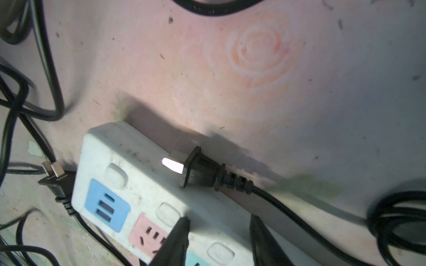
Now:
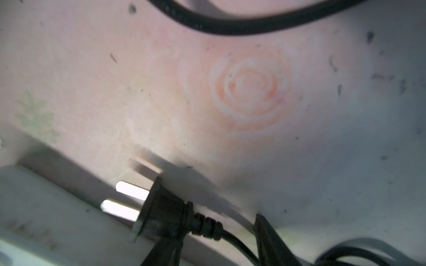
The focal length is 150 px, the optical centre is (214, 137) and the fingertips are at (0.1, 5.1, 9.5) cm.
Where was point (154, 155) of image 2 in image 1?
[194, 122]
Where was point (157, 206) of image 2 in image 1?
[197, 163]
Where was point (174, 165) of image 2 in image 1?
[210, 128]
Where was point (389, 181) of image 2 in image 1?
out of view
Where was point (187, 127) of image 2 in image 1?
[215, 93]
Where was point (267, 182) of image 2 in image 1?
[292, 130]
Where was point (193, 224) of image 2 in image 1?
[225, 179]
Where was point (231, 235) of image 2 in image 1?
[262, 191]
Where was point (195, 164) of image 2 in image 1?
[226, 124]
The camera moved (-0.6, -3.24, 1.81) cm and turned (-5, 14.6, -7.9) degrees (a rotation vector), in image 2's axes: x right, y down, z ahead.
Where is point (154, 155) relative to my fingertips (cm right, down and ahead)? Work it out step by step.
In image 1: (194, 122)
Lens distortion: small
With the camera's turn undone = (194, 122) rotated by (5, -14.6, 7.9) degrees = (156, 101)
Shift in y = 101 - 155 = -54 px
Pixels from centre = 101 - 137 = -36 px
Depth = (focal length * move down - pixels from centre * move ahead) / shift = (150 * (-3.24) - (-36) * 1.81) / (-54) = (-486 - (-65.16)) / (-54) = -420.84 / (-54) = 7.8 cm
Right of the camera = (x - centre x) * depth / focal length = (154 - 214) * 7.8 / 150 = -3.1 cm
Down from the camera = (y - centre y) * depth / focal length = (155 - 137) * 7.8 / 150 = 0.9 cm
Offset = (right, down, depth) - fingertips = (-3.1, 0.9, 7.8) - (0.1, 5.1, 9.5) = (-3.2, -4.2, -1.7) cm
Between the fingers? no
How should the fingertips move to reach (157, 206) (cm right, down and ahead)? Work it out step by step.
In image 1: (197, 163)
Lens distortion: small
With the camera's turn undone = (197, 163) rotated by (5, -14.6, 7.9) degrees = (154, 145)
Shift in y = 145 - 206 = -61 px
Pixels from centre = 145 - 137 = 8 px
Depth = (focal length * move down - pixels from centre * move ahead) / shift = (150 * (-3.24) - 8 * 1.81) / (-61) = (-486 - 14.48) / (-61) = -500.48 / (-61) = 8.2 cm
Right of the camera: about -3.1 cm
Down from the camera: about 3.5 cm
Offset = (right, down, depth) - fingertips = (-3.1, 3.5, 8.2) - (0.1, 5.1, 9.5) = (-3.2, -1.6, -1.3) cm
Between the fingers? no
